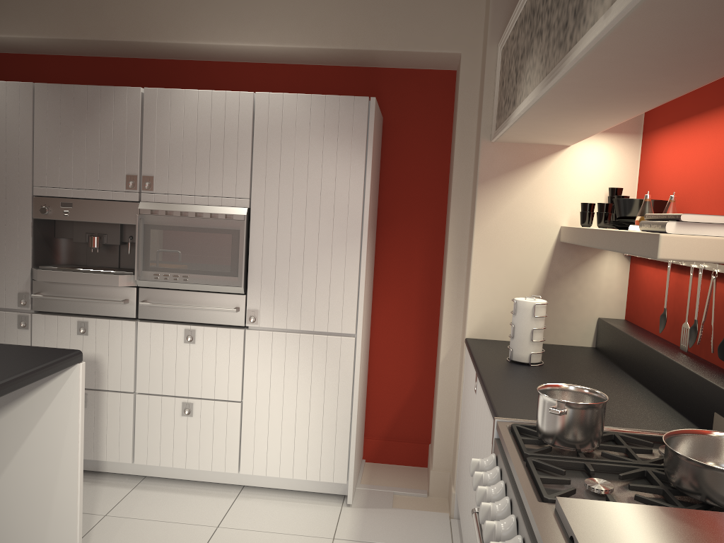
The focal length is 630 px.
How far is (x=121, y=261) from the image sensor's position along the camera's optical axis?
3749 millimetres

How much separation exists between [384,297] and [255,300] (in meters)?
1.00

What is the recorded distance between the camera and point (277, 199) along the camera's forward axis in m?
3.41

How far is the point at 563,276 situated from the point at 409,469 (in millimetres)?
1696

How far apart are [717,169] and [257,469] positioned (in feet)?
8.97

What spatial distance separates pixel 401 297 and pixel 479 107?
1316mm

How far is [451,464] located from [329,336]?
3.66 ft

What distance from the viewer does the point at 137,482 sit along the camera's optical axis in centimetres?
369

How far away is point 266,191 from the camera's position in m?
3.41

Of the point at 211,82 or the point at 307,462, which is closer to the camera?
the point at 307,462

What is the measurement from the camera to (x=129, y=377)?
357 cm

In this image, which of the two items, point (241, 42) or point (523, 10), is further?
point (241, 42)

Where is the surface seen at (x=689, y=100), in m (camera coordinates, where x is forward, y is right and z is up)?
(2.70, 1.41, 0.72)

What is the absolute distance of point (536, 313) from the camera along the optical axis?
9.26 ft

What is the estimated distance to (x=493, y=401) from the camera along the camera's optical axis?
2242 mm

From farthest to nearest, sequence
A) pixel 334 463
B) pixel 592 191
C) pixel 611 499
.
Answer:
pixel 334 463
pixel 592 191
pixel 611 499

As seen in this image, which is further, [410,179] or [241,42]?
[410,179]

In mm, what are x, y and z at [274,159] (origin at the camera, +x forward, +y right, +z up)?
(3394, -473, 587)

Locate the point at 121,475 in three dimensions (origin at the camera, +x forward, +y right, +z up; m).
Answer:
(3.77, -1.44, -1.25)

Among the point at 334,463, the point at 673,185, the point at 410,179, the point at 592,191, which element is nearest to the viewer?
the point at 673,185

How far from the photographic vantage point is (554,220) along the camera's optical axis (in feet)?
10.9

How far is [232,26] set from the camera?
3655 mm

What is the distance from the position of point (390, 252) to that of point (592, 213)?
4.60 ft
